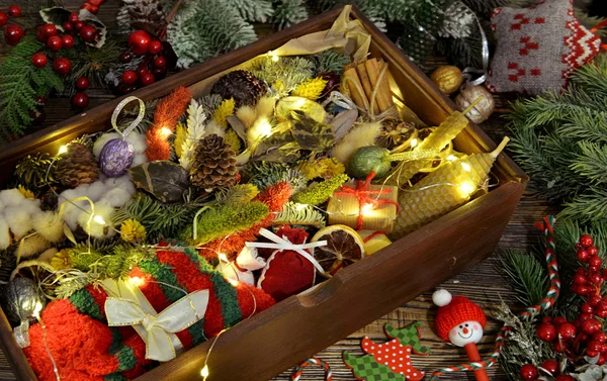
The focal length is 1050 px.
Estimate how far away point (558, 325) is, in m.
1.046
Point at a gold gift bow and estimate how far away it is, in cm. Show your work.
Location: (152, 319)
Opposite edges: (105, 303), (190, 325)
Size in the image = √((190 − 105)² + (325 − 303)²) = 88 px
Physical size ≈ 7.9 cm
Depth = focal length × physical size ÷ size in the image = 1050 × 7.9 ÷ 88 = 94.3 cm
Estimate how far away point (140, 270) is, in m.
0.978
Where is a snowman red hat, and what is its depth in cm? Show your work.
Location: (454, 312)
Opposite edges: (437, 311), (486, 316)
Size in the image = √((486 − 437)² + (316 − 311)²) = 49 px
Physical size ≈ 5.0 cm
Depth = focal length × physical size ÷ size in the image = 1050 × 5.0 ÷ 49 = 107.1 cm
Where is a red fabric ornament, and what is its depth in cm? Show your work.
Location: (287, 268)
Opposite edges: (278, 300), (298, 228)
Size in the image = √((298 − 278)² + (300 − 228)²) = 75 px
Physical size ≈ 7.3 cm
Depth = focal length × physical size ÷ size in the image = 1050 × 7.3 ÷ 75 = 102.2 cm
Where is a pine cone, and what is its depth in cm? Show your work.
Location: (213, 165)
Opposite edges: (210, 191), (215, 134)
Size in the image = √((215 − 210)² + (191 − 134)²) = 57 px
Physical size ≈ 5.5 cm
Depth = focal length × physical size ÷ size in the image = 1050 × 5.5 ÷ 57 = 101.3 cm
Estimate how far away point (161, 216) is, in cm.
102.8
